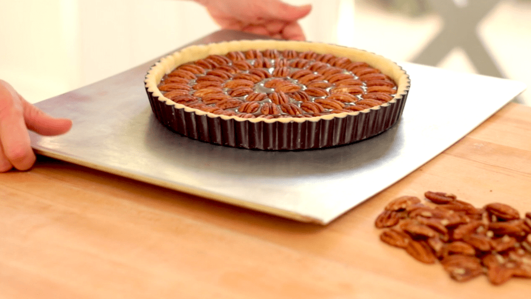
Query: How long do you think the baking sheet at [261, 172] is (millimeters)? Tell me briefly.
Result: Probably 454 mm.
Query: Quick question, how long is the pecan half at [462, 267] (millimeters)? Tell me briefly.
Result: Roughly 32 mm.
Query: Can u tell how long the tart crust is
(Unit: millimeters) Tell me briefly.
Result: About 237 mm.
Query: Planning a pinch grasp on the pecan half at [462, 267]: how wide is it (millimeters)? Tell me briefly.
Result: The pecan half at [462, 267]: about 20 mm.
